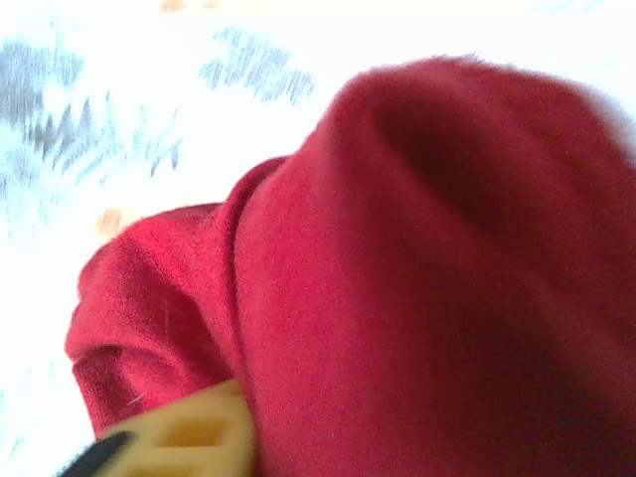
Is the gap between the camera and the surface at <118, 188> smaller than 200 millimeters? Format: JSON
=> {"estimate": false}
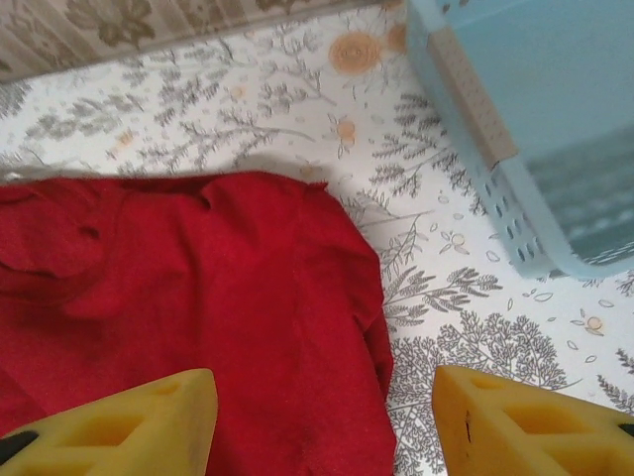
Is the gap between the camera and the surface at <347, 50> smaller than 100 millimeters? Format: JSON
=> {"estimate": false}
